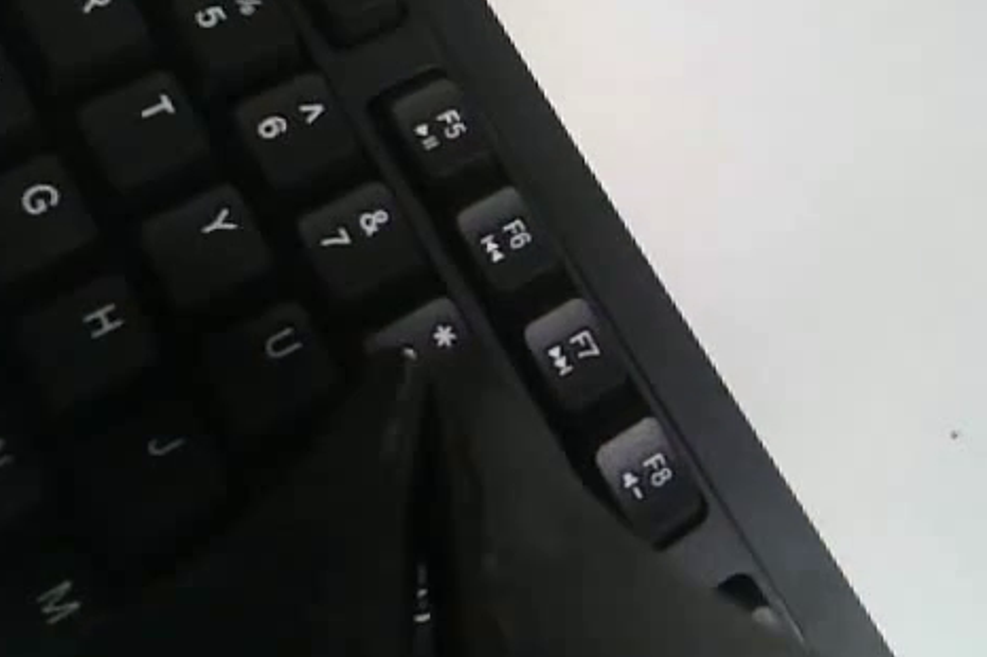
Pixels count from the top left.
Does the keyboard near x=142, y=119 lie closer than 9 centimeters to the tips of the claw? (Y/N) Y
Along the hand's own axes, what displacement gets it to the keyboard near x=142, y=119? left by 3.9 centimeters, up by 3.2 centimeters, forward by 3.9 centimeters
